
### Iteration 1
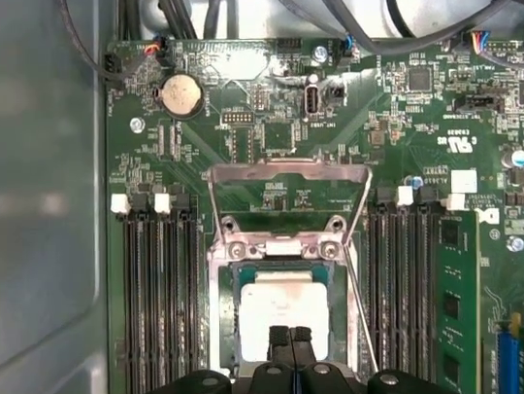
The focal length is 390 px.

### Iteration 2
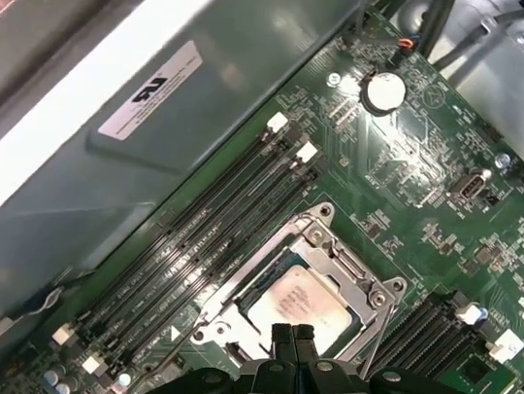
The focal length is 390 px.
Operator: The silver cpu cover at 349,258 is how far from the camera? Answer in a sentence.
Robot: Its depth is about 19.9 cm.
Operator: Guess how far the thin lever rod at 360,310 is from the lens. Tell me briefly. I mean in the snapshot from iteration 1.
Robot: Somewhere near 19.6 cm.
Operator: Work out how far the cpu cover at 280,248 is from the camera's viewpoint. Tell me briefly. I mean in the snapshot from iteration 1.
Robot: Roughly 19.2 cm.
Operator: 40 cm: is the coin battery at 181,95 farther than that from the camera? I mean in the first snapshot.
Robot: no
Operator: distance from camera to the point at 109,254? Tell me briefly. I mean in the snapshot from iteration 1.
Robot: Close to 19.7 cm.
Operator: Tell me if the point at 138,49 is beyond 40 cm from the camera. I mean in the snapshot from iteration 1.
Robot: no
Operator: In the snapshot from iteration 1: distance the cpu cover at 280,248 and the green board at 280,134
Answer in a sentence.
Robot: That's roughly 5.8 cm.
